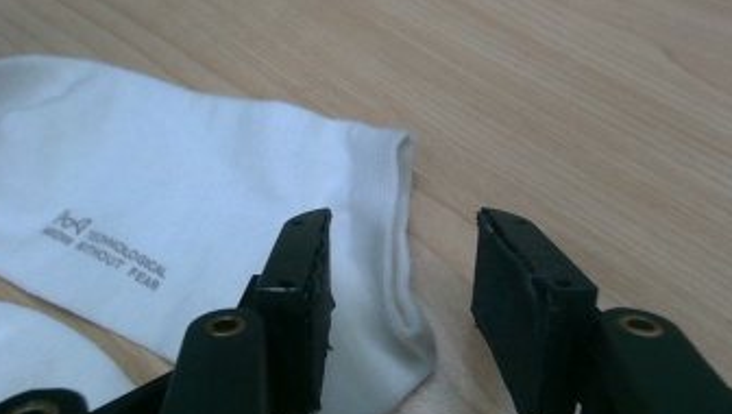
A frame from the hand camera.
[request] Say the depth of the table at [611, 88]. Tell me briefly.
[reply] About 16 cm from the camera.
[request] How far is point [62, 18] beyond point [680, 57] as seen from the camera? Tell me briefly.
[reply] It's 4 cm farther away.
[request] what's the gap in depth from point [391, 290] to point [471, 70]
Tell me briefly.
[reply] About 4 cm.
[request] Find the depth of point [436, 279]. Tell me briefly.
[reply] Maybe 13 cm.
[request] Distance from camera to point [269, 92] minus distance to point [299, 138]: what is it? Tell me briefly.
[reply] 3 cm farther.
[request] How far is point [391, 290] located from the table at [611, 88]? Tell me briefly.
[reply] About 10 cm, straight-line.
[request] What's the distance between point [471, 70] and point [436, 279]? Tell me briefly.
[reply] Roughly 8 cm in a straight line.
